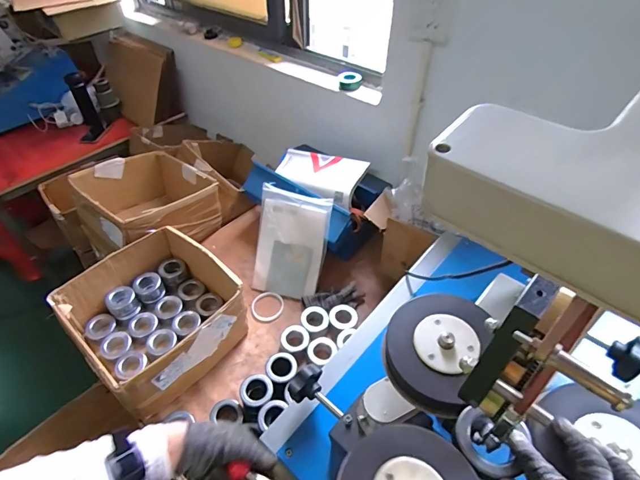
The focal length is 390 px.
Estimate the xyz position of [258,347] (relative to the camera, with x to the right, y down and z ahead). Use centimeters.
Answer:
(-14.9, 25.9, 91.6)

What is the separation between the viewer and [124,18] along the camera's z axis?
4.579 feet

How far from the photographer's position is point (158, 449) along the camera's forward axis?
426 millimetres

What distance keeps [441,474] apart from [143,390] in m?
0.572

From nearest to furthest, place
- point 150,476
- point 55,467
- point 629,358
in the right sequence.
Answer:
1. point 55,467
2. point 150,476
3. point 629,358

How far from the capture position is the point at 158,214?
95.8cm

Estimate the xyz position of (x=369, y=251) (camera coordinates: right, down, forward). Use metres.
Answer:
(0.140, 0.032, 1.127)

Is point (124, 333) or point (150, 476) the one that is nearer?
point (150, 476)

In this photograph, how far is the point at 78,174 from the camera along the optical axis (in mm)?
1040

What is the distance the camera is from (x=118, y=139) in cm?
141.8

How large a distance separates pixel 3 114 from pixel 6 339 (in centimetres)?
102.3

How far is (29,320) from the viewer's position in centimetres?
169.5

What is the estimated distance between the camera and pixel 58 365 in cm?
177.1

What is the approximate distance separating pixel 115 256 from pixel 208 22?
0.953 metres

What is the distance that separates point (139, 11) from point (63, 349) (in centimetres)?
156.1

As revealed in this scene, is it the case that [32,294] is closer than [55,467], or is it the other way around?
[55,467]

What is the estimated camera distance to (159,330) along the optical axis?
886mm

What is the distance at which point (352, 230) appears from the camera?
3.372 ft

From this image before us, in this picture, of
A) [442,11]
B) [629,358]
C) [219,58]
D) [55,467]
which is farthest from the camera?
[219,58]

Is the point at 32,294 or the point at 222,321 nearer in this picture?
the point at 222,321

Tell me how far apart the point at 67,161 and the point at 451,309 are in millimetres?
1434

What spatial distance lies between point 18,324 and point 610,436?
7.011 feet

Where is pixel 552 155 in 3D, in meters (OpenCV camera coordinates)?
(0.085, -0.031, 0.149)
